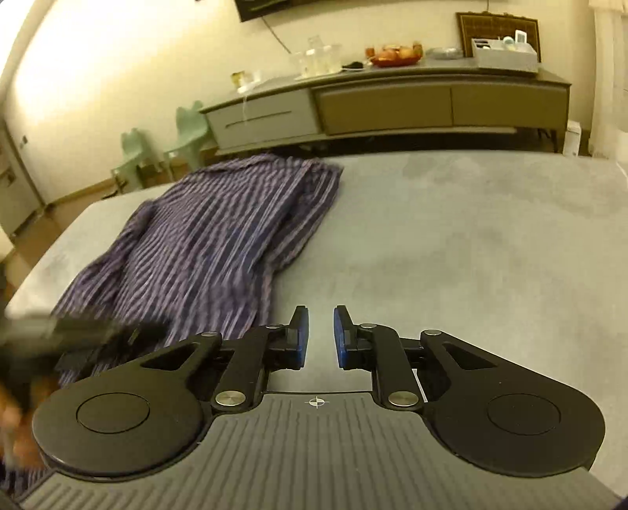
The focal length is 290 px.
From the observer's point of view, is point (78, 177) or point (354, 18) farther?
point (78, 177)

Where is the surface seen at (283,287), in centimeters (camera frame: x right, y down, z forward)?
(-3.2, 2.8, 25.4)

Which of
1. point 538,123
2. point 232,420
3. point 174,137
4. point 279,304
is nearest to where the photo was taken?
point 232,420

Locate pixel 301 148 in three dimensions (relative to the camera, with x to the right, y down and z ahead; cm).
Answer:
(-10.5, -59.0, 155.0)

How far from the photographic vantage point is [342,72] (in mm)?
1133

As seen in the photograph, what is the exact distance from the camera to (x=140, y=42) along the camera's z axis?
4.440 ft

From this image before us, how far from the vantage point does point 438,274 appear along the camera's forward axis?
0.735ft

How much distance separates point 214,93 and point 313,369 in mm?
1912

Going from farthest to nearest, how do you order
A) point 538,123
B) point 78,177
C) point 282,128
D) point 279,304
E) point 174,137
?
point 78,177 > point 174,137 > point 282,128 > point 538,123 > point 279,304

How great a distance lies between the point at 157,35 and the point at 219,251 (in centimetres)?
204.5

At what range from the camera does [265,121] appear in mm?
1325

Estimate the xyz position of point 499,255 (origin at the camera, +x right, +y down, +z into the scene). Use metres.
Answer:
(0.154, 0.000, 0.219)

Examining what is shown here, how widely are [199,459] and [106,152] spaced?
3114 millimetres

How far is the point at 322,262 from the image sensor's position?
0.878 ft

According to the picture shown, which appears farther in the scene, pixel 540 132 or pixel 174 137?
pixel 174 137

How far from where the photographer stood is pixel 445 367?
0.068 meters

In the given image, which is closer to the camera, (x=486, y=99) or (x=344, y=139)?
(x=486, y=99)

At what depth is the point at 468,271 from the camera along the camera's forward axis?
218mm

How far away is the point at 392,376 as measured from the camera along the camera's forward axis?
0.066 metres

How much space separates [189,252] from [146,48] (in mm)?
2098

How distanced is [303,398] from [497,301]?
0.189m

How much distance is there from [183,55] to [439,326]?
2055 millimetres

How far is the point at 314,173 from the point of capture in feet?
1.117
